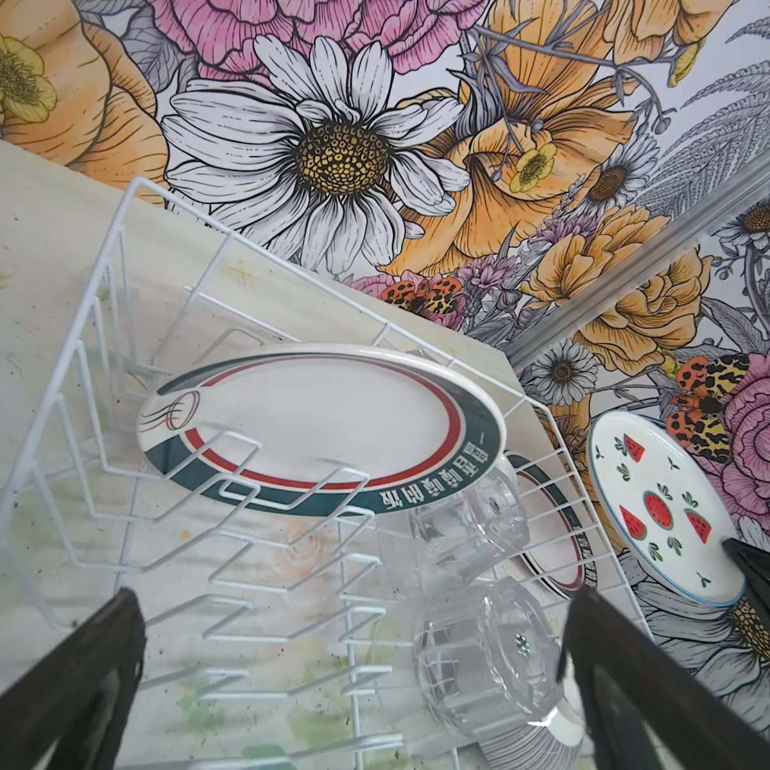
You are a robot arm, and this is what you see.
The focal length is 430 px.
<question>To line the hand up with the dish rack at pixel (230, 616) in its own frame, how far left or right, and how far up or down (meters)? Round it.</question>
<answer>left 0.08 meters and down 0.16 meters</answer>
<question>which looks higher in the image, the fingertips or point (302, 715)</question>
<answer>the fingertips</answer>
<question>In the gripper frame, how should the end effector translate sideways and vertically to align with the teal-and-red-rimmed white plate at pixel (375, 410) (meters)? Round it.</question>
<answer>right 0.01 meters and down 0.03 meters</answer>
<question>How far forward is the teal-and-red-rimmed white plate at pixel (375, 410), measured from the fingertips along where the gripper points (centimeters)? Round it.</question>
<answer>about 13 centimeters</answer>
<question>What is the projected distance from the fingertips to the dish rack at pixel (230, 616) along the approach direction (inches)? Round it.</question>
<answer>about 4 inches</answer>
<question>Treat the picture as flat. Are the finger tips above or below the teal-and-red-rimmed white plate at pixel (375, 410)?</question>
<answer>below</answer>
